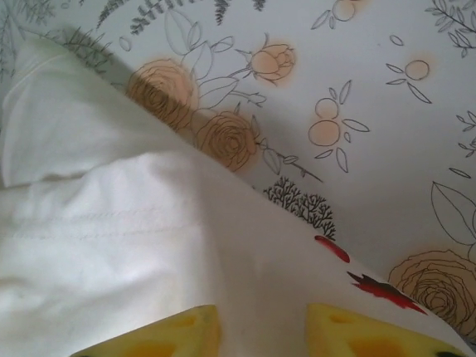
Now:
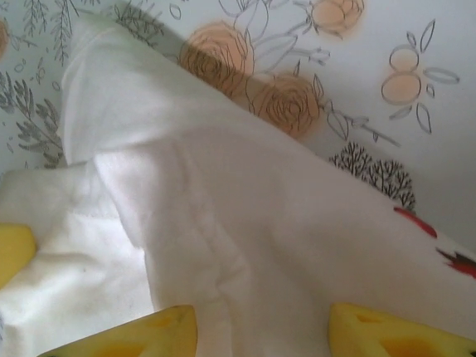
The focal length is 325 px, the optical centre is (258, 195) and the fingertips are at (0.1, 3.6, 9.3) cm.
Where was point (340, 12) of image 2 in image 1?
[275, 63]
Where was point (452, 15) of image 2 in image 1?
[365, 78]
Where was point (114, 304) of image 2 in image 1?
[52, 330]
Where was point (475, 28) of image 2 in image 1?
[381, 90]
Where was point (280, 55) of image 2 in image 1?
[223, 95]
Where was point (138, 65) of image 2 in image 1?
[87, 94]
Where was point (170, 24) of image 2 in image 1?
[119, 54]
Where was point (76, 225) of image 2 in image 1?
[14, 249]
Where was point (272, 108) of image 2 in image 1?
[214, 142]
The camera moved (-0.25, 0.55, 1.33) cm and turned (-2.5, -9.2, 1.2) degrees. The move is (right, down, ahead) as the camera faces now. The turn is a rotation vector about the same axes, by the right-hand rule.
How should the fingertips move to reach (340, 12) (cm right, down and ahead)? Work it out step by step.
In image 1: (275, 63)
Lens distortion: small
Without the rotation = (275, 63) rotated by (2.5, 9.2, -1.2) degrees = (326, 42)
Parallax in y = 42 - 12 = 30 px
Pixels from centre = 42 - 195 = -153 px
Depth = (focal length × move down - pixels from centre × move ahead) / parallax = (325 × 0.55 - (-153) × 1.33) / 30 = (178.75 - (-203.49)) / 30 = 382.24 / 30 = 12.7 cm
Right of the camera = (x - centre x) × depth / focal length = (340 - 258) × 12.7 / 325 = 3.2 cm
Down from the camera = (y - centre y) × depth / focal length = (12 - 195) × 12.7 / 325 = -7.2 cm
Offset = (right, down, depth) - fingertips = (3.2, -7.2, 12.7) - (0.1, 3.6, 9.3) = (3.1, -10.8, 3.4) cm
Is that point where the fingertips would close? no
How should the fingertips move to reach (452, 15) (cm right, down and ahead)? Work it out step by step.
In image 1: (365, 78)
Lens distortion: small
Without the rotation = (365, 78) rotated by (2.5, 9.2, -1.2) degrees = (426, 50)
Parallax in y = 50 - 15 = 35 px
Pixels from centre = 50 - 195 = -145 px
Depth = (focal length × move down - pixels from centre × move ahead) / parallax = (325 × 0.55 - (-145) × 1.33) / 35 = (178.75 - (-192.85)) / 35 = 371.6 / 35 = 10.6 cm
Right of the camera = (x - centre x) × depth / focal length = (452 - 258) × 10.6 / 325 = 6.3 cm
Down from the camera = (y - centre y) × depth / focal length = (15 - 195) × 10.6 / 325 = -5.9 cm
Offset = (right, down, depth) - fingertips = (6.3, -5.9, 10.6) - (0.1, 3.6, 9.3) = (6.2, -9.5, 1.3) cm
Is that point where the fingertips would close? no
